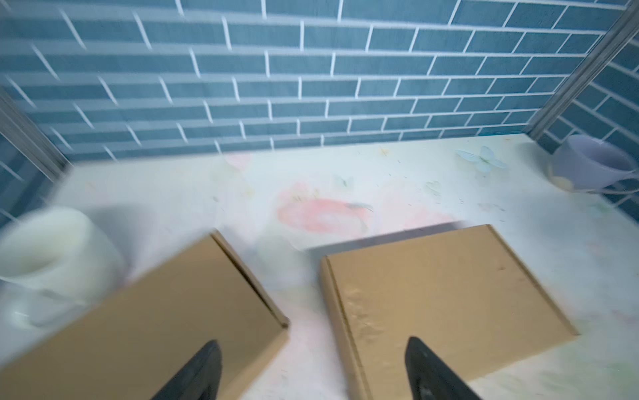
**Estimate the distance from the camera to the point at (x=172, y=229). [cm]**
37.3

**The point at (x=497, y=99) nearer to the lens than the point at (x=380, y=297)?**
Nope.

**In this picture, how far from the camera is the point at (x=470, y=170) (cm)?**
52.6

